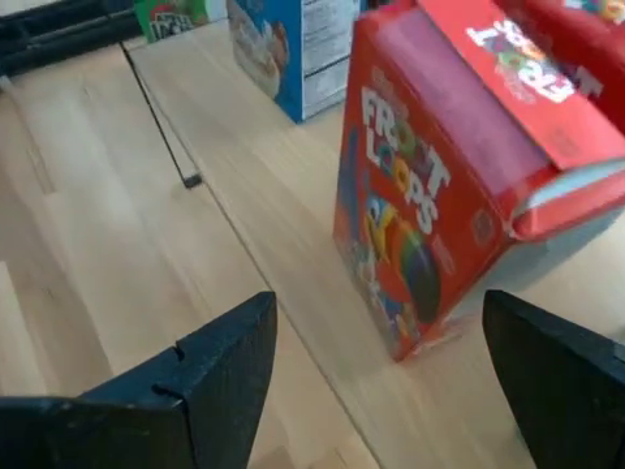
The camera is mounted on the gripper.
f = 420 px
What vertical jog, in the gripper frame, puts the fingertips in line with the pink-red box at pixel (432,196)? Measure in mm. Up: 27 mm.
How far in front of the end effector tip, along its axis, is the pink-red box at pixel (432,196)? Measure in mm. Approx. 11 mm.
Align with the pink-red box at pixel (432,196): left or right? Right.
